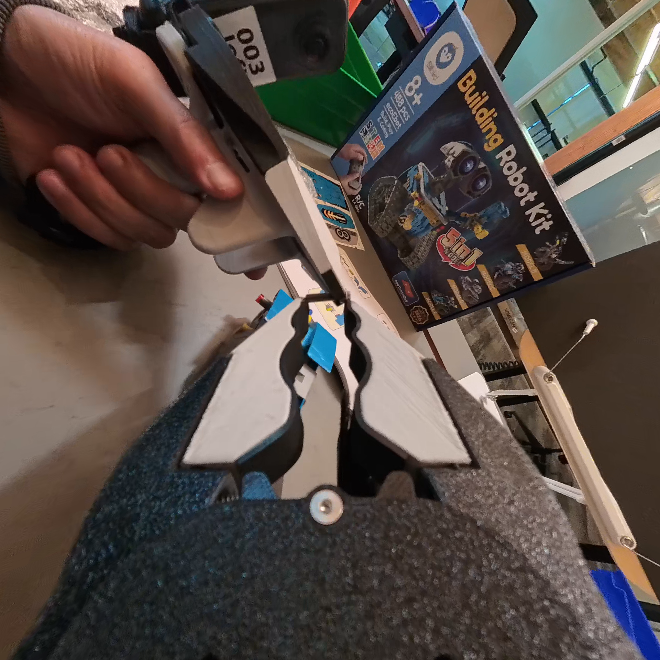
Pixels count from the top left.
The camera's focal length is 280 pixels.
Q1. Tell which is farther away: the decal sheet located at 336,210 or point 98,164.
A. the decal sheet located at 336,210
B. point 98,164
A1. A. the decal sheet located at 336,210

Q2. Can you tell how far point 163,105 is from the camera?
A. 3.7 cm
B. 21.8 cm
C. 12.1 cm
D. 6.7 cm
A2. C. 12.1 cm

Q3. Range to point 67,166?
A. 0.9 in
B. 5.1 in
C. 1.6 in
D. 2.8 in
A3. B. 5.1 in

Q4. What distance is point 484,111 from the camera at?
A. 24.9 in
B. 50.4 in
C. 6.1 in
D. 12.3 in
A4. D. 12.3 in

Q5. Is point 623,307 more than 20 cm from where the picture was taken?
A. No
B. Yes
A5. B. Yes

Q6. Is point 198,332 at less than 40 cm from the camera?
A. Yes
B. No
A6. A. Yes

